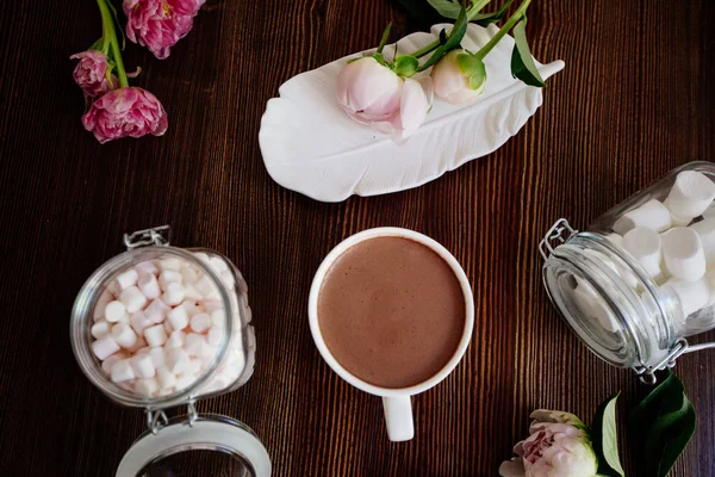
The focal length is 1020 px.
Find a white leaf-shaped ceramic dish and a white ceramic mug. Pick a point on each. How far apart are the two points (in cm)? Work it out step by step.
White leaf-shaped ceramic dish: at (373, 155), depth ≈ 57.8 cm
White ceramic mug: at (391, 396), depth ≈ 52.7 cm
Difference in the image plane ≈ 12.9 cm
Depth difference = 57.8 - 52.7 = 5.1 cm
Total distance = √(difference in the image plane² + depth difference²) = √(12.9² + 5.1²) = 13.9 cm
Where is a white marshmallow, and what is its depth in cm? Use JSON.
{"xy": [645, 218], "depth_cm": 54.5}
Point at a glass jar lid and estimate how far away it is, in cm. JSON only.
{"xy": [605, 298], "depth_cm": 53.8}
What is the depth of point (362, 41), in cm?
59.4
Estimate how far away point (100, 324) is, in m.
0.503
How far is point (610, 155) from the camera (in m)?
0.596
